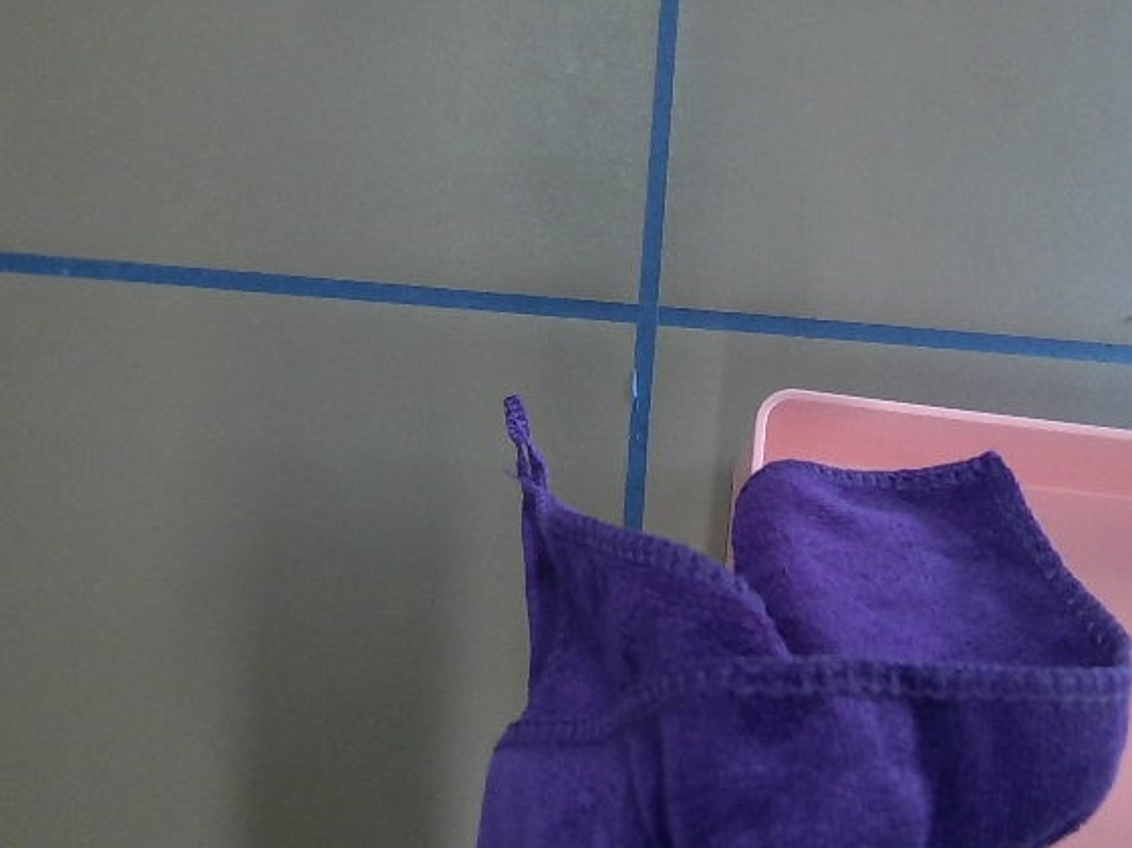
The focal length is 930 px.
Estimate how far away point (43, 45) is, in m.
0.48
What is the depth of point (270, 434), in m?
0.46
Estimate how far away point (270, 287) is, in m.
0.47
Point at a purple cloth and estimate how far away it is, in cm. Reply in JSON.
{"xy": [826, 736], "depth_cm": 16.3}
